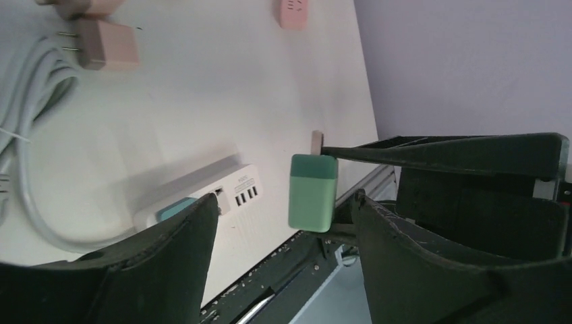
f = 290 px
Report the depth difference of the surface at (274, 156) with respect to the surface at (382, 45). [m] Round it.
approximately -0.28 m
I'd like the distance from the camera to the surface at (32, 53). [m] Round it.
approximately 0.22 m
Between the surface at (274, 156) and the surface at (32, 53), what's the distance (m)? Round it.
approximately 0.31 m
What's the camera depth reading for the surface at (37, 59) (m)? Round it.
approximately 0.22 m
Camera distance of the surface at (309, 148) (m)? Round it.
approximately 0.54 m
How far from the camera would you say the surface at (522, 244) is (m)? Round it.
approximately 0.15 m
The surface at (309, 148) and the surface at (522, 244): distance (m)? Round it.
approximately 0.40 m
